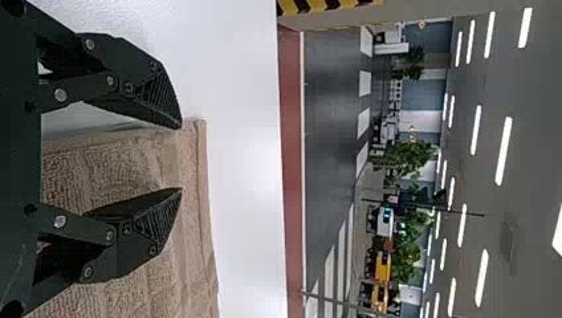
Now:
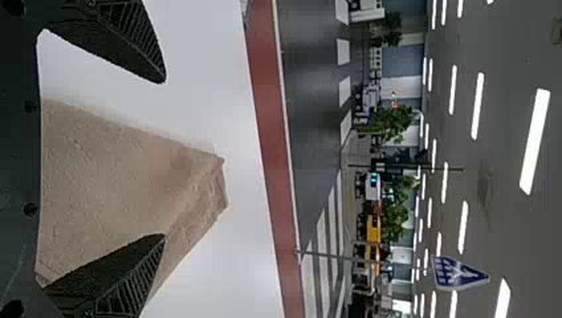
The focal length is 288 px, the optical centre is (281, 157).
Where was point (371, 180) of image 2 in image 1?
[384, 216]
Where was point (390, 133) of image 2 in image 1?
[407, 168]
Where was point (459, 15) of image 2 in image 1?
[486, 55]
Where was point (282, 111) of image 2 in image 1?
[300, 145]
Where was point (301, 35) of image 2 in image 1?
[325, 67]
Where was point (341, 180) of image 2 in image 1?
[353, 214]
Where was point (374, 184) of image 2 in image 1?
[387, 220]
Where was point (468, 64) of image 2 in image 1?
[494, 105]
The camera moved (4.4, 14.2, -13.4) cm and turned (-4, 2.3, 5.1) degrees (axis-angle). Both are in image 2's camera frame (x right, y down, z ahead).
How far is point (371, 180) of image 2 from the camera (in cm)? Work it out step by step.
In image 1: (384, 216)
Lens distortion: small
Corrected for the turn = (384, 216) rotated by (4, -2.3, -5.1) degrees = (374, 186)
Disparity in y = 186 - 180 = 6 px, too small to triangulate
Depth ≈ 833.0 cm
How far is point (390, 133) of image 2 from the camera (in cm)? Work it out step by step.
In image 1: (407, 168)
Lens distortion: small
Corrected for the turn = (407, 168) rotated by (4, -2.3, -5.1) degrees = (393, 137)
Disparity in y = 137 - 133 = 4 px, too small to triangulate
Depth ≈ 871.2 cm
